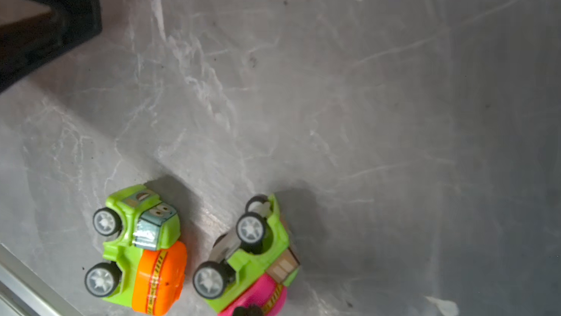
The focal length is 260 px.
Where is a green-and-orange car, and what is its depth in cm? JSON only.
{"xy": [137, 280], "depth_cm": 10.7}
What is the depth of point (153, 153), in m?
0.13
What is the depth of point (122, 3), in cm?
12.3
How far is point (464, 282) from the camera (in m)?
0.11
